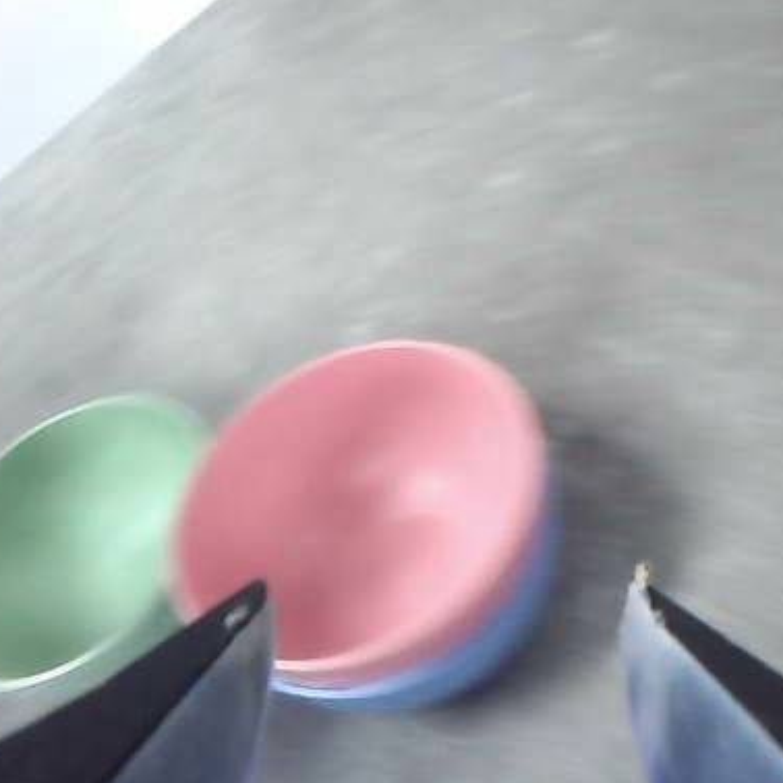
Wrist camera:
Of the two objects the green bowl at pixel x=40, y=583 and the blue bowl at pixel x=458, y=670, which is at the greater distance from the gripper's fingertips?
the green bowl
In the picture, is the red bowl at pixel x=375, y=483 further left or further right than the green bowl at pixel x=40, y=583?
right
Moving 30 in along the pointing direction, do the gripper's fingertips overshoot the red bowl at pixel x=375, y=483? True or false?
true
